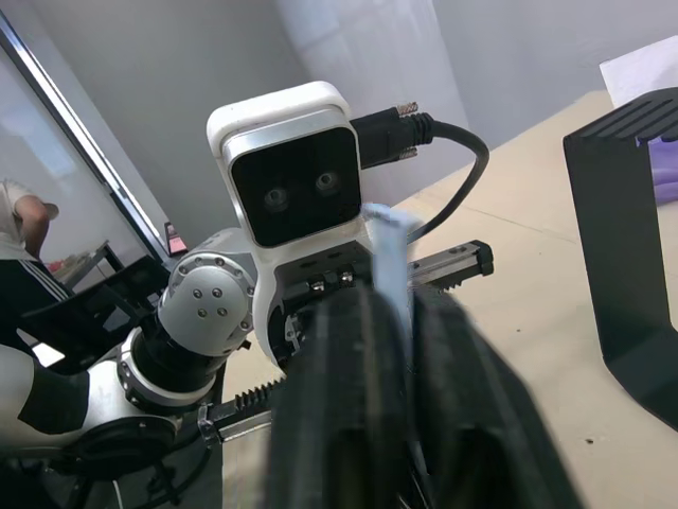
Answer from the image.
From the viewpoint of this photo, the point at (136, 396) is 26.5 centimetres away.
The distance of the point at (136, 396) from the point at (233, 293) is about 10.8 centimetres.
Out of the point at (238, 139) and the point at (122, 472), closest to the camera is the point at (238, 139).
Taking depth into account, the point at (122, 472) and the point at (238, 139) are 27.9 centimetres apart.
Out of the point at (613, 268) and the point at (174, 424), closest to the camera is the point at (613, 268).
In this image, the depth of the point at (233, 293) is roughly 22.8 centimetres.
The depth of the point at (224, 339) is 24.6 centimetres.
